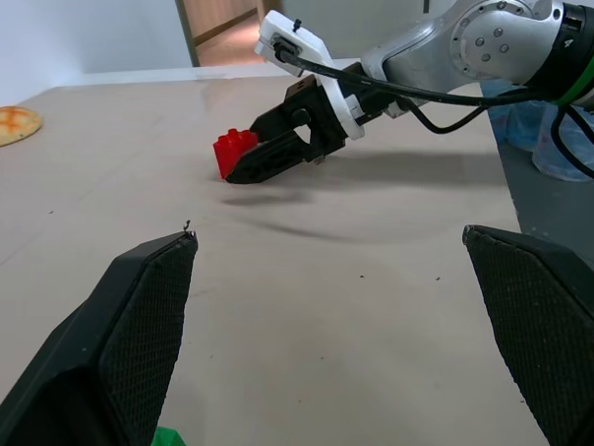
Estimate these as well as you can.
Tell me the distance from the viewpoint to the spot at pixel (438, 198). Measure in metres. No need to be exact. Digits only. 0.30
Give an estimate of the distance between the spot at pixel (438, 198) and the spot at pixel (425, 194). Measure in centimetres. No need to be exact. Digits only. 1
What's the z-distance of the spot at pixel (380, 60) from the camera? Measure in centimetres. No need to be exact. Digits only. 29
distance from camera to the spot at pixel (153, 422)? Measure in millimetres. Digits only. 72
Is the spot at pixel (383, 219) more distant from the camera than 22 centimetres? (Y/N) Y
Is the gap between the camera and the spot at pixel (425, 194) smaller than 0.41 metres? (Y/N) Y
